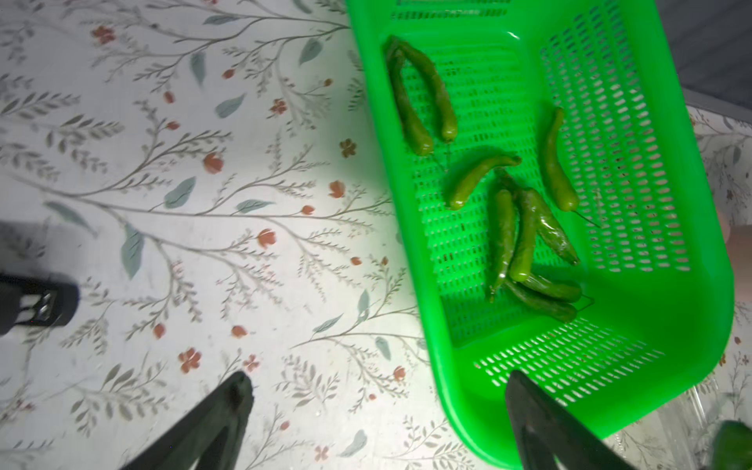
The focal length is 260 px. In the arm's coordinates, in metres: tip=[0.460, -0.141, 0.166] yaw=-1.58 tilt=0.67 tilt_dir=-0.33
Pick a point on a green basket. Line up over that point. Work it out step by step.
Green basket: at (523, 56)
Going straight down, the gripper lands at: (336, 321)
Gap right in the image ≈ 0.207 m
Gap up in the image ≈ 0.270 m
Image right, in the arm's axes = (cos(yaw), sin(yaw)) = (cos(-1.58), sin(-1.58)) = (-0.009, -1.000)
Image up, in the arm's axes = (-sin(yaw), cos(yaw)) = (1.000, -0.009)
Move = gap right × image right + gap up × image up = 0.207 × (-0.009, -1.000) + 0.270 × (1.000, -0.009) = (0.268, -0.209) m
Target = tip + move = (0.460, -0.141) + (0.268, -0.209) = (0.728, -0.350) m
Length of the move = √(0.268² + (-0.209)²) = 0.340 m
Lined up to begin with (within 0.02 m)? 0.340 ≥ 0.02, so no
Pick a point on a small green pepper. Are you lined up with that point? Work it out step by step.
Small green pepper: at (502, 160)
Going straight down, the gripper lands at: (336, 321)
Gap right in the image ≈ 0.163 m
Gap up in the image ≈ 0.145 m
Image right, in the arm's axes = (cos(yaw), sin(yaw)) = (cos(-1.58), sin(-1.58)) = (-0.009, -1.000)
Image up, in the arm's axes = (-sin(yaw), cos(yaw)) = (1.000, -0.009)
Move = gap right × image right + gap up × image up = 0.163 × (-0.009, -1.000) + 0.145 × (1.000, -0.009) = (0.144, -0.164) m
Target = tip + move = (0.460, -0.141) + (0.144, -0.164) = (0.604, -0.305) m
Length of the move = √(0.144² + (-0.164)²) = 0.218 m
Lined up (within 0.02 m)? 0.218 ≥ 0.02, so no
